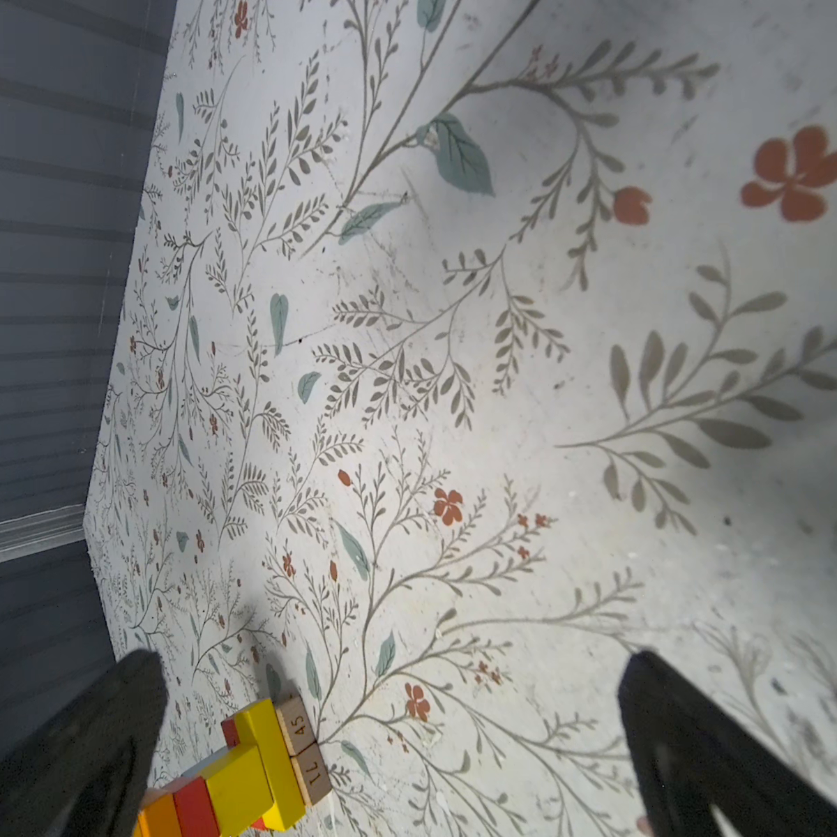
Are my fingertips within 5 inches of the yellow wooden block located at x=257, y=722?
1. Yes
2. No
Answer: 2
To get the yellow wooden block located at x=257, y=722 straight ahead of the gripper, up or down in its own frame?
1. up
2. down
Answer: 2
